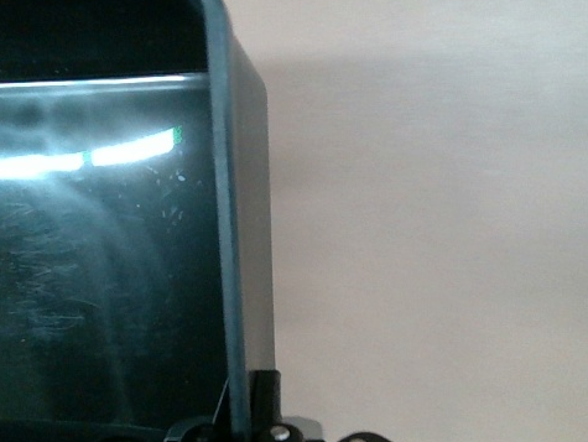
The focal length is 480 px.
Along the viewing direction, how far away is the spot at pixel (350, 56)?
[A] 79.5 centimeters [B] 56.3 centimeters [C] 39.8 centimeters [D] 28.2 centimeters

[D]

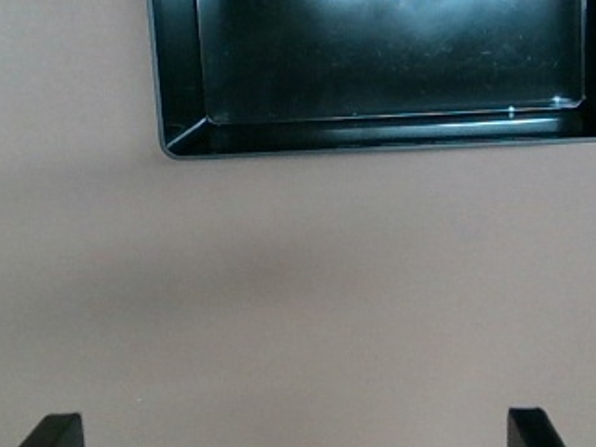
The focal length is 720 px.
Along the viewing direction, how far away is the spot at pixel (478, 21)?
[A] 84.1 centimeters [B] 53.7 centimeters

[B]

